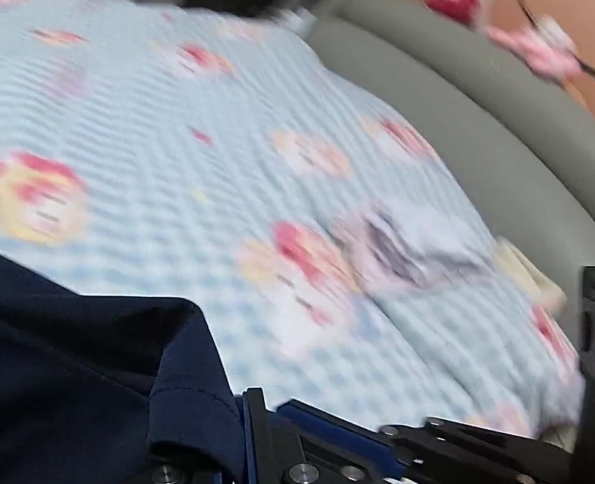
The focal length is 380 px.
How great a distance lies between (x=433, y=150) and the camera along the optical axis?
96.1cm

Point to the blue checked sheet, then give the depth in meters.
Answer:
(178, 140), 0.546 meters

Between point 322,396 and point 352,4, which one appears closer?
point 322,396

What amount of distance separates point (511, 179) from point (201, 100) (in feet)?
2.504

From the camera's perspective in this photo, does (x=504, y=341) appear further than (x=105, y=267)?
Yes

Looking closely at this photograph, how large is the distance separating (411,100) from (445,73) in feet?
0.548

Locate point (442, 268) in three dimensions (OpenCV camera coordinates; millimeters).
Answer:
(211, 32, 518)

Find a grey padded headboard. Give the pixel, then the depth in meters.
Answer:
(486, 127), 0.945 meters

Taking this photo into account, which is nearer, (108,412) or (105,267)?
(108,412)

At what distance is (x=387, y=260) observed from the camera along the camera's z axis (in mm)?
542

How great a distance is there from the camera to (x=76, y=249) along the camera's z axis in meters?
0.282

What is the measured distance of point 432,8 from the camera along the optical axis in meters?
1.184

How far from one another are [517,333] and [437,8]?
49.24 inches

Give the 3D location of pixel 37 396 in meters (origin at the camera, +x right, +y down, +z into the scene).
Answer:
(-0.138, 0.080, 0.155)

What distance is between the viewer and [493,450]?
0.360ft

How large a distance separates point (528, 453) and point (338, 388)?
24.1 cm

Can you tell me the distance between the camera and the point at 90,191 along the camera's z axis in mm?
349

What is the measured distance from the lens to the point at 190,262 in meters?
0.359

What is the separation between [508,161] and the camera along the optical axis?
884mm
